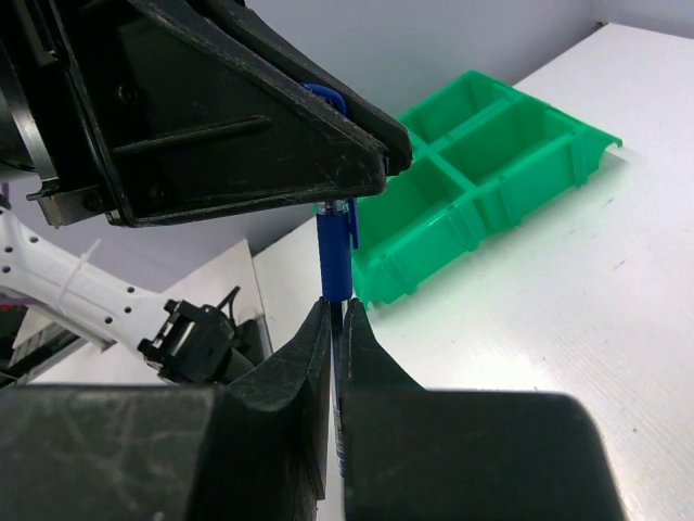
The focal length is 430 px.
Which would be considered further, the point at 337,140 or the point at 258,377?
the point at 337,140

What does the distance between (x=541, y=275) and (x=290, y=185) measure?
0.394m

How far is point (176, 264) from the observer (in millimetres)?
741

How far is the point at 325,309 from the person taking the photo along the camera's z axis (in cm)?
13.4

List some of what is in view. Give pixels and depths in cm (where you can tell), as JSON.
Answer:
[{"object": "blue pen", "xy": [334, 255], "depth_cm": 13.3}, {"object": "green tray", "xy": [477, 185]}]

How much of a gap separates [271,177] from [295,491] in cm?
8.2

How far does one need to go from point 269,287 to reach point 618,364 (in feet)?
1.512

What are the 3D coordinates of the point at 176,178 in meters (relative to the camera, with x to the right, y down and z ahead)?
(-0.056, -0.025, 0.133)

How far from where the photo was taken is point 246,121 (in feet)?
0.381

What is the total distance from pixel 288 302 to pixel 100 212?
479 mm

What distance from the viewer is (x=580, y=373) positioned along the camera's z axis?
0.369 meters

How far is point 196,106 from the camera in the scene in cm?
12.0

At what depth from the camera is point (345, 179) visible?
114 mm

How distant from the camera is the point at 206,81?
0.116 m

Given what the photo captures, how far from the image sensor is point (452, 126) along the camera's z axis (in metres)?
0.653

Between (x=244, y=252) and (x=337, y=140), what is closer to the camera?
(x=337, y=140)

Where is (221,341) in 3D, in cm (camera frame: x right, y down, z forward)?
(-14.4, 8.9, 45.3)

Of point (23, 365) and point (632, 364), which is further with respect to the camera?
point (23, 365)
